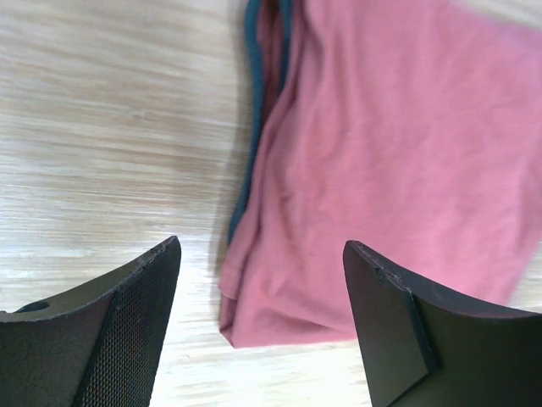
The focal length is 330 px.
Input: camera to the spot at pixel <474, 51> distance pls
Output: Estimated at 241 mm.
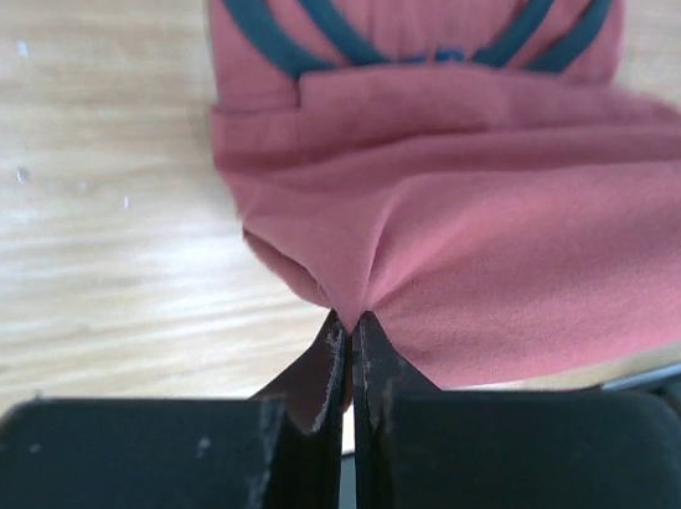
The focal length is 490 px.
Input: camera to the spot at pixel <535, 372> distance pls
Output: Estimated at 187 mm.
